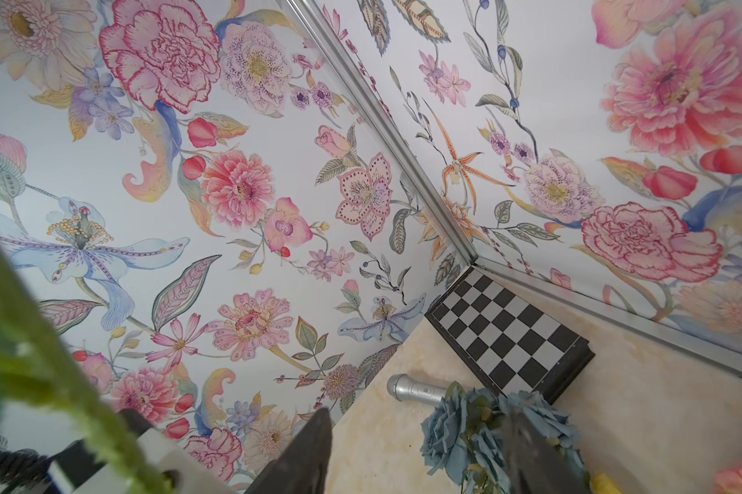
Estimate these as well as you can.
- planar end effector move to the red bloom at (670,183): Right 0.249 m and up 0.016 m
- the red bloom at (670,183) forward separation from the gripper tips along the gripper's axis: 0.237 m
